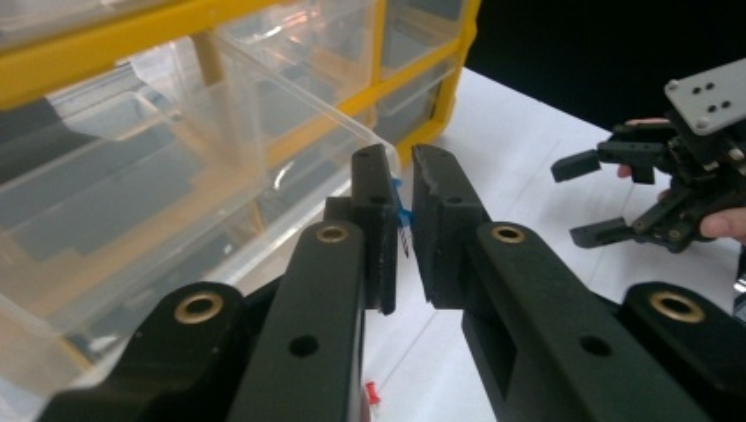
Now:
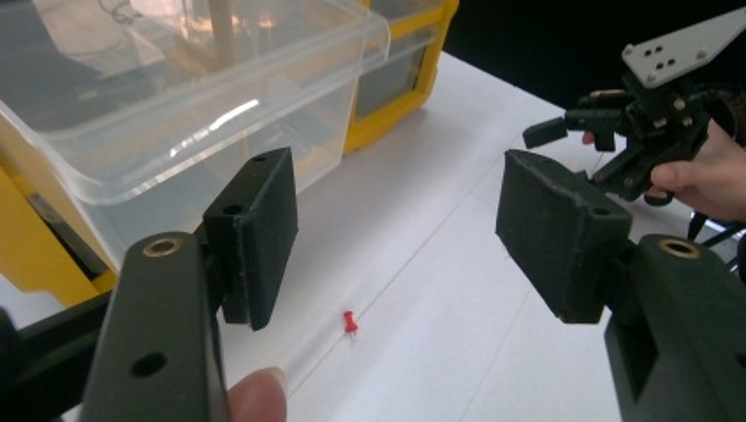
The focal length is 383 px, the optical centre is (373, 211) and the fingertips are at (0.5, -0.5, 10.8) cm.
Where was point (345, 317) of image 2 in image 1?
[367, 388]
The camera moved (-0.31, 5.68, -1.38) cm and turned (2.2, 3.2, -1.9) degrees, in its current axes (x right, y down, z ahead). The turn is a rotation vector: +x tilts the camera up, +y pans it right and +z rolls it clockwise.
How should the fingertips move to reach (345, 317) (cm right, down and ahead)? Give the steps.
Same point in image 1: (367, 388)
Lens distortion: small
With the camera's turn undone = (367, 388) rotated by (-2.2, -3.2, 1.9) degrees = (339, 406)
Shift in y = 406 - 317 = 89 px
Pixels from centre = 406 - 211 = 195 px
Depth = (focal length × move down - pixels from centre × move ahead) / shift = (383 × 5.68 - 195 × (-1.38)) / 89 = (2175.44 - (-269.1)) / 89 = 2444.54 / 89 = 27.5 cm
Right of the camera = (x - centre x) × depth / focal length = (345 - 373) × 27.5 / 383 = -2.0 cm
Down from the camera = (y - centre y) × depth / focal length = (317 - 211) × 27.5 / 383 = 7.6 cm
Offset = (right, down, depth) - fingertips = (-2.0, 7.6, 27.5) - (0.5, -0.5, 10.8) = (-2.5, 8.1, 16.7) cm
Between the fingers? no
